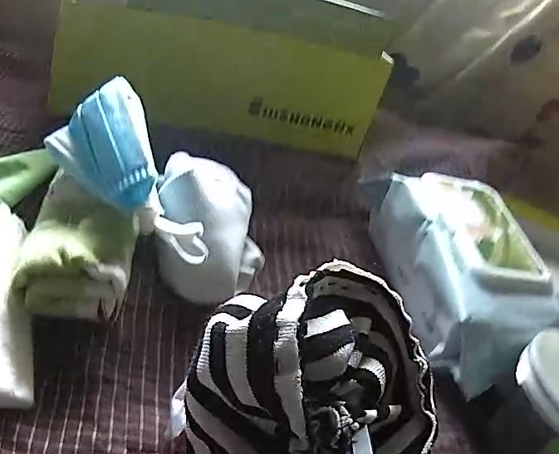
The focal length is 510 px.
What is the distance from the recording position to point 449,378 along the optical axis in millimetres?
268

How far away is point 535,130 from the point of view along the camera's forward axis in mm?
680

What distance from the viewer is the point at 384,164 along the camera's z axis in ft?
1.47

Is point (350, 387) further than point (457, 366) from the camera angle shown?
No

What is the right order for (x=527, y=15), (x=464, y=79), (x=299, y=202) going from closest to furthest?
1. (x=299, y=202)
2. (x=527, y=15)
3. (x=464, y=79)

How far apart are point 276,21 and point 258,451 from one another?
0.34 meters

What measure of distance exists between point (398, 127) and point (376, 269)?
0.25 m

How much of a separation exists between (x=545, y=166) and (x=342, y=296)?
552mm

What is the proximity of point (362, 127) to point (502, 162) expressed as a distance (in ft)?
0.54

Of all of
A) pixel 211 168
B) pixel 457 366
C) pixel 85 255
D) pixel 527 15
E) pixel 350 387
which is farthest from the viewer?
pixel 527 15

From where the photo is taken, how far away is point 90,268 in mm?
210

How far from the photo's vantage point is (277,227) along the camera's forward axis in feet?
1.09

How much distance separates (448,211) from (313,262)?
8.8cm

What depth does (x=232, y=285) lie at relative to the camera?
0.24 metres

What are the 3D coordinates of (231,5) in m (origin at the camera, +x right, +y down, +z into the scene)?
(-0.038, -0.169, 0.362)

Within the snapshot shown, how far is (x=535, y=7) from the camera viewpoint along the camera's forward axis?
1.756 ft

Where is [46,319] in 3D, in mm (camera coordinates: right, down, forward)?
(-111, 40, 222)

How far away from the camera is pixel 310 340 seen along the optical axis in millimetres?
107

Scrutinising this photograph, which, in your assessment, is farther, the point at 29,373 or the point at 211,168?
the point at 211,168

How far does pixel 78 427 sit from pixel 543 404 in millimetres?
205

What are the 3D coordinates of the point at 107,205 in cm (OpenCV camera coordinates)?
(-8.2, -1.2, 23.7)

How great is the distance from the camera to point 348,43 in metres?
0.39

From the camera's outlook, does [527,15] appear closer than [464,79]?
Yes
